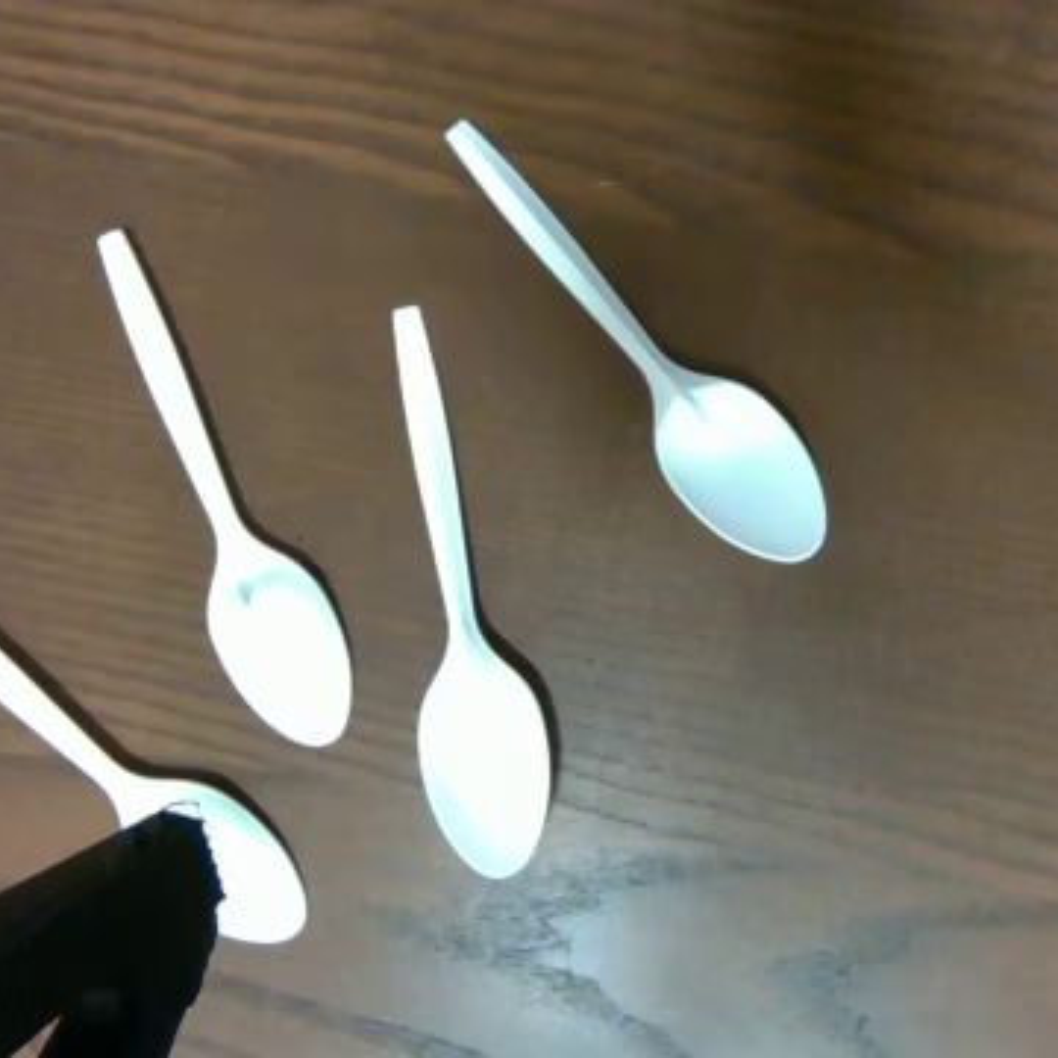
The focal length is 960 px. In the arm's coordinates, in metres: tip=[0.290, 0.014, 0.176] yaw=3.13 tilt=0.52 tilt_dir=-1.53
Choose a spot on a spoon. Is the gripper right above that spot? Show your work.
Spoon: pixel (736, 456)
Where the gripper would land: (666, 683)
Error right in the image ≈ 0.019 m
Error up in the image ≈ 0.065 m
Image right, in the arm's axes = (cos(yaw), sin(yaw)) = (cos(3.13), sin(3.13)) = (-1.000, 0.012)
Image up, in the arm's axes = (-sin(yaw), cos(yaw)) = (-0.012, -1.000)
Move = error right * image right + error up * image up = 0.019 * (-1.000, 0.012) + 0.065 * (-0.012, -1.000) = (-0.020, -0.065) m
Goal = tip + move = (0.290, 0.014) + (-0.020, -0.065) = (0.270, -0.051) m
Length of the move = sqrt((-0.020)^2 + (-0.065)^2) = 0.068 m
Lined up (within 0.02 m)? 0.068 >= 0.02, so no
